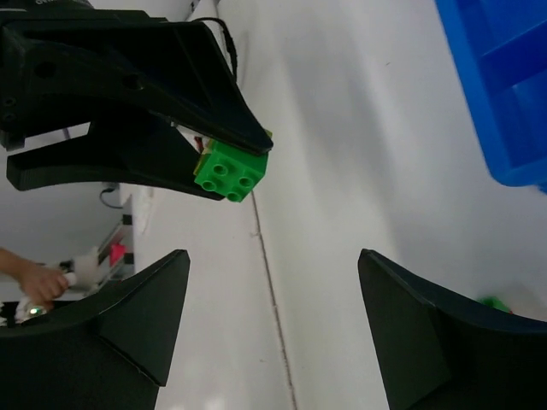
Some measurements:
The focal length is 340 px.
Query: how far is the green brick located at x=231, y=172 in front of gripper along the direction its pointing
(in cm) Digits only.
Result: 6.1
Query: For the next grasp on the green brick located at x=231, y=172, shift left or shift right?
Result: left
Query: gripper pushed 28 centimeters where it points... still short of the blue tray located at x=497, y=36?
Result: Nope
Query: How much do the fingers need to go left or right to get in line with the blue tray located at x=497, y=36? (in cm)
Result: right: 17.3
